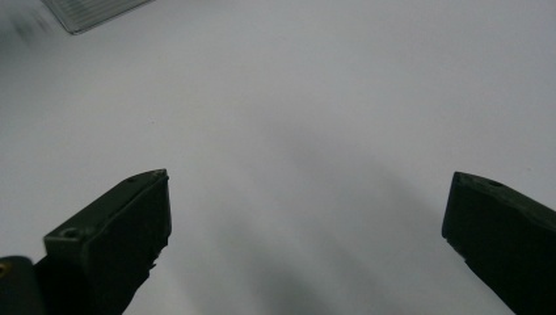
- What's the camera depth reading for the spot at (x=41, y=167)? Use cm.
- 18.0cm.
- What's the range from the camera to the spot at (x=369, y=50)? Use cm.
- 21.7cm.
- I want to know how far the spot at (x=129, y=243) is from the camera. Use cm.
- 6.8cm.
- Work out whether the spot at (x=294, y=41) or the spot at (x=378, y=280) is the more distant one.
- The spot at (x=294, y=41).
